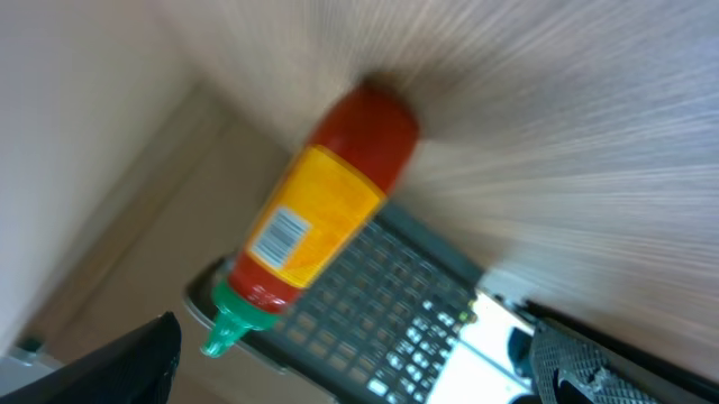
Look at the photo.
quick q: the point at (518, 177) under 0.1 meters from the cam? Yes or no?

No

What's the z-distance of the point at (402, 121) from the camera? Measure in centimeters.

20.2 centimeters

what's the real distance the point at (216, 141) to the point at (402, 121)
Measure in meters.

0.769 meters

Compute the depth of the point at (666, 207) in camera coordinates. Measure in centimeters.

13.5 centimeters

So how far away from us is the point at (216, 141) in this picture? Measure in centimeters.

87.3 centimeters

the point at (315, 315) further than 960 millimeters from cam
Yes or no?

No

